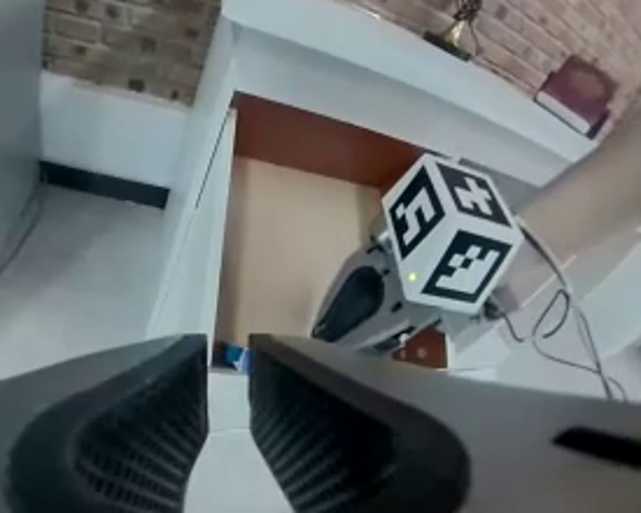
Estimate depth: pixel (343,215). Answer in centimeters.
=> 52.7 cm
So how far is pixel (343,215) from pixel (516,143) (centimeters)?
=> 26.2 cm
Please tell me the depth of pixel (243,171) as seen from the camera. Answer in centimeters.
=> 45.7 cm
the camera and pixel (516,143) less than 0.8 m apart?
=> yes
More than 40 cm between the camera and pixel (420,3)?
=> yes
